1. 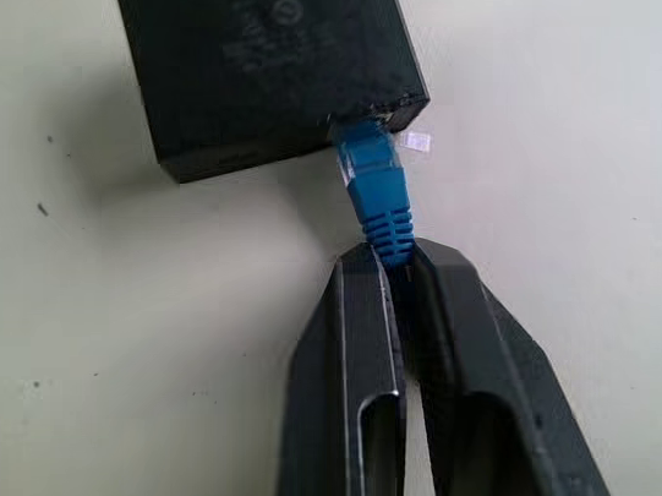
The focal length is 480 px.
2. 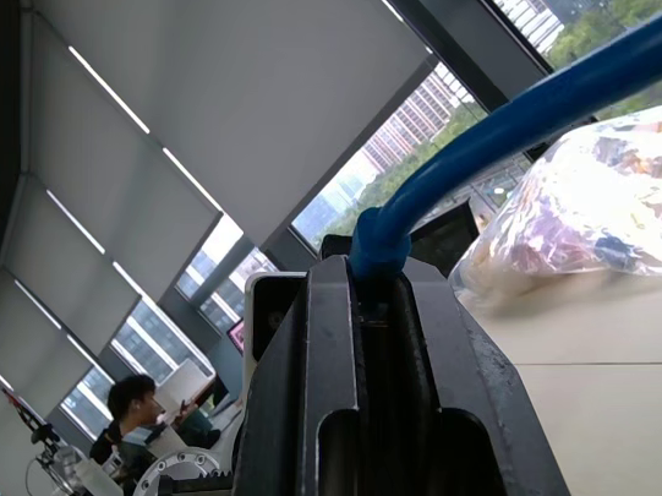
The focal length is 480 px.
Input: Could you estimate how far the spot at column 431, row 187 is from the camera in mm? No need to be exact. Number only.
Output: 66
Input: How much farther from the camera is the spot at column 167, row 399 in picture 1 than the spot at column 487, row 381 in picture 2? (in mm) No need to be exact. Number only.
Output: 33
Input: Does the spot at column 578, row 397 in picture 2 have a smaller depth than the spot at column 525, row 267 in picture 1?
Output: No
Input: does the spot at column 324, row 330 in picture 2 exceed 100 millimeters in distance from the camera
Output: No
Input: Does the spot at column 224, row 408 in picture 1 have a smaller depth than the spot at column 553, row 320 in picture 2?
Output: Yes
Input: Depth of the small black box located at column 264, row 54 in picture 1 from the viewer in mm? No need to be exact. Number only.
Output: 87
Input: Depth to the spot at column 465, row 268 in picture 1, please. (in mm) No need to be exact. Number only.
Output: 78
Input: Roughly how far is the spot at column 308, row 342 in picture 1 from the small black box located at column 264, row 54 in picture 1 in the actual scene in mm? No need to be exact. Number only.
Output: 52
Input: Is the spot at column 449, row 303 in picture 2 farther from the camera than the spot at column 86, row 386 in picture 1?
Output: No
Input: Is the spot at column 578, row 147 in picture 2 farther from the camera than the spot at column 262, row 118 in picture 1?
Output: Yes
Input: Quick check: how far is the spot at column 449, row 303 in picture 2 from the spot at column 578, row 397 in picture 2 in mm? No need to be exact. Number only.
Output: 358
